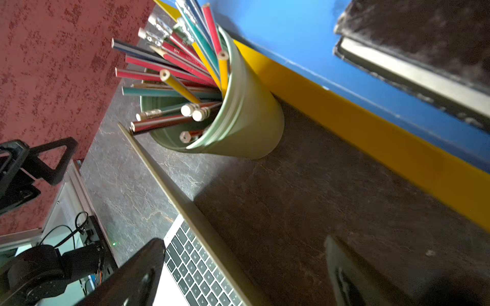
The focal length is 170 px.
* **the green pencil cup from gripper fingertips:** 9.4 cm
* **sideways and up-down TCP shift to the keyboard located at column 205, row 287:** left by 6.2 cm, down by 23.1 cm
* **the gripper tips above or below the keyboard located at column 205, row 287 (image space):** above
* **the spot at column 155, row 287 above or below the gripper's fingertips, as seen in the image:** below
